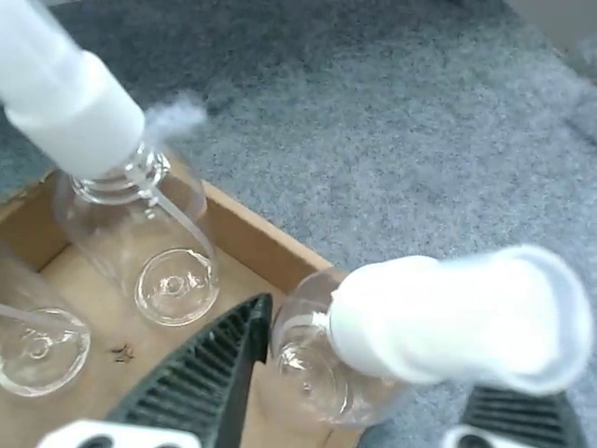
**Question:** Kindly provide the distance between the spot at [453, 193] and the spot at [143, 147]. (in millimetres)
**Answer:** 191mm

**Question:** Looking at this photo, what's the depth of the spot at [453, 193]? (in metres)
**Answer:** 0.246m

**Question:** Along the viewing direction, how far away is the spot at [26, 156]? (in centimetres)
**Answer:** 22.6cm

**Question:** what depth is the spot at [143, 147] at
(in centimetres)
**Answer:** 10.0cm

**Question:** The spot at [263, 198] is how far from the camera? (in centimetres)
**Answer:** 23.0cm

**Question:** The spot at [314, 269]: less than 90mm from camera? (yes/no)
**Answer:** no

